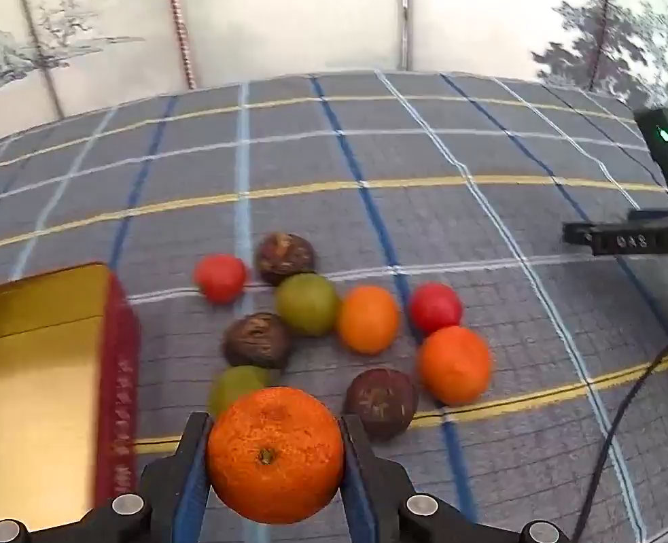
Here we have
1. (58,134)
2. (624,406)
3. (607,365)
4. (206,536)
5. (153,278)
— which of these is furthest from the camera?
(58,134)

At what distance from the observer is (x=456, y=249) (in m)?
0.30

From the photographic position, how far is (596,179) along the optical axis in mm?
403

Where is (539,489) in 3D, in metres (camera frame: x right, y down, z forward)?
(0.112, 0.107, 0.177)

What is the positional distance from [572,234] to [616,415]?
0.509 ft

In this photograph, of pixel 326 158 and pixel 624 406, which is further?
pixel 326 158

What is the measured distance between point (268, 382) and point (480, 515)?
0.13m

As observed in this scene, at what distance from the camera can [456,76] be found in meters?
0.62

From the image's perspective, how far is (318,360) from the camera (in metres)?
0.23

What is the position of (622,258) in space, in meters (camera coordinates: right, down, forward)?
(0.258, -0.019, 0.307)

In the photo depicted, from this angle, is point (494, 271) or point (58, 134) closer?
point (494, 271)

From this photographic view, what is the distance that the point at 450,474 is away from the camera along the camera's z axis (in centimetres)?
18.5

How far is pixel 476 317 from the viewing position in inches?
10.15

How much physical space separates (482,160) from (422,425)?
0.30 metres

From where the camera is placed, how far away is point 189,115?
1.629ft

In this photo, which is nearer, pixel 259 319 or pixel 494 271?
pixel 259 319

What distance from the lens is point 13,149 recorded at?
1.624 ft

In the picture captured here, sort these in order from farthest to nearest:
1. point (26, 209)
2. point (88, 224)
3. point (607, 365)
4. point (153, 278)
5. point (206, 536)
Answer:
point (26, 209) > point (88, 224) > point (153, 278) > point (607, 365) > point (206, 536)

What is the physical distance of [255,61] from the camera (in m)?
0.85

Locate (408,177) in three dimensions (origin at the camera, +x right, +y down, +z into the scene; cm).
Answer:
(7.0, -8.7, 37.6)

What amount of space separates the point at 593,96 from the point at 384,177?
604 millimetres

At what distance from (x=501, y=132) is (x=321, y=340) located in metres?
0.37

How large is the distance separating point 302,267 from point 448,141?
26.6 centimetres
